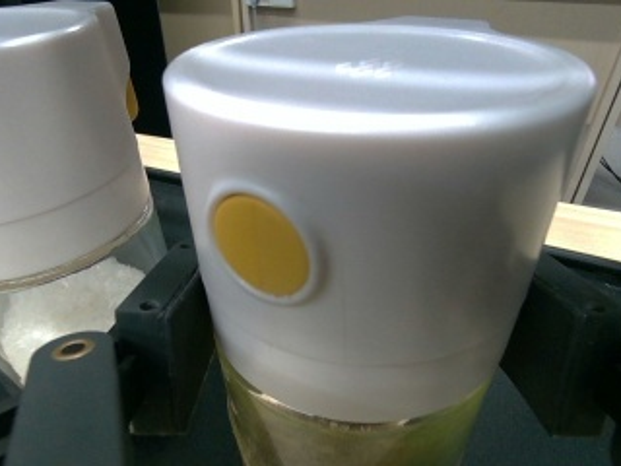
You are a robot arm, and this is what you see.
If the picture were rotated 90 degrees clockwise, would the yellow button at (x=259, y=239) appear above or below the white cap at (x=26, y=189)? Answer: below
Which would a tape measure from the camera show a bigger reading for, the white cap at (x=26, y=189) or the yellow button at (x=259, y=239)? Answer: the white cap
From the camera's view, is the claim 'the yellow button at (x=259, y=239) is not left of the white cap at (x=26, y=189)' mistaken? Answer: no
